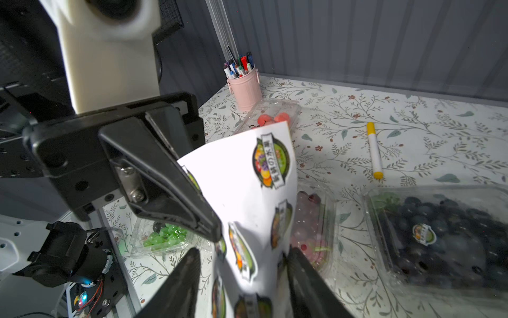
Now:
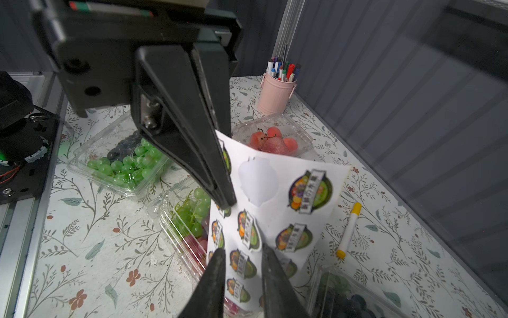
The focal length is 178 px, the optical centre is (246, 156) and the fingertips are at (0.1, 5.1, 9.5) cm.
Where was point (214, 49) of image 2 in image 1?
[166, 109]
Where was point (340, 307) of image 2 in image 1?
[400, 217]
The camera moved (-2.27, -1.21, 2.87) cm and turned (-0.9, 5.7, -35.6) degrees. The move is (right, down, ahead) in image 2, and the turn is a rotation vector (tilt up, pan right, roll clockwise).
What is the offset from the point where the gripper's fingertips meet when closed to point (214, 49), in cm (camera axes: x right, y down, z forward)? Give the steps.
Same point in image 1: (166, 109)
Lens distortion: small, but non-square pixels can throw off triangulation
Estimated depth ≈ 9.1 cm
Right of the camera ≈ -1.6 cm
Down from the camera ≈ -5.1 cm
Offset = (right, down, depth) - fingertips = (-1.6, -5.1, 9.1) - (0.1, 5.1, 9.5) = (-1.7, -10.2, -0.4) cm
If I closed now, would that point be between the fingertips? no
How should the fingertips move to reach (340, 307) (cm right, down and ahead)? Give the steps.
Same point in image 1: (400, 217)
Lens distortion: small, but non-square pixels can throw off triangulation
Estimated depth ≈ 23.4 cm
Right of the camera ≈ 12.5 cm
Down from the camera ≈ 18.6 cm
Offset = (right, down, depth) - fingertips = (12.5, 18.6, 23.4) - (0.1, 5.1, 9.5) = (12.4, 13.5, 13.9) cm
If I closed now, would that point be between the fingertips? no
